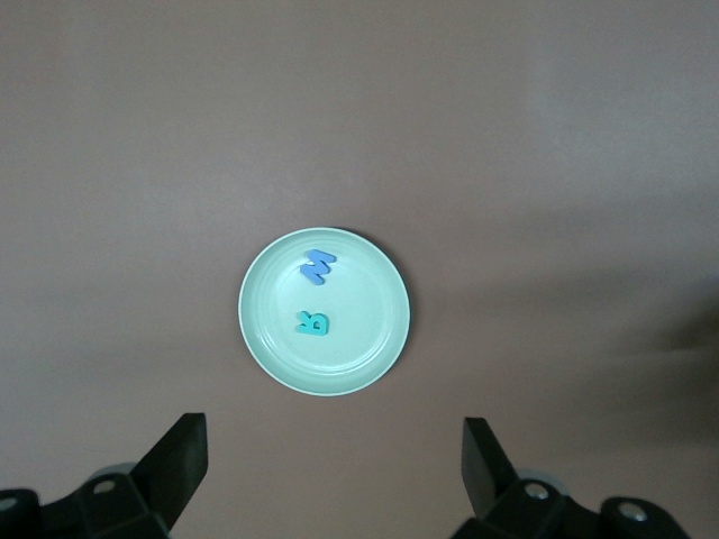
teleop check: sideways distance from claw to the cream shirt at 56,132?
no cream shirt in view
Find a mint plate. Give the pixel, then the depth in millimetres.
371,336, 518 millimeters
